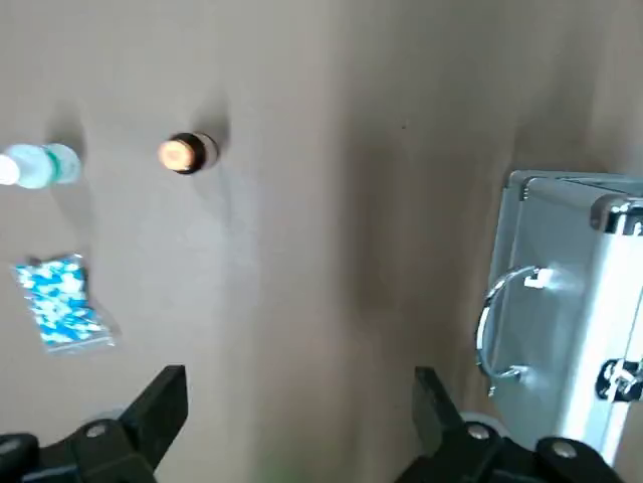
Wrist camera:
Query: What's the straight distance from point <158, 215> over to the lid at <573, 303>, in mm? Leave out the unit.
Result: 456
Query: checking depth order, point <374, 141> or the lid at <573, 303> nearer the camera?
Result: lid at <573, 303>
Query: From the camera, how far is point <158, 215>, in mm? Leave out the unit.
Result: 496
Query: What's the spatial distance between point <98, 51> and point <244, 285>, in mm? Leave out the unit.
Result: 324
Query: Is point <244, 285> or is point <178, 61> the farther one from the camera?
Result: point <244, 285>
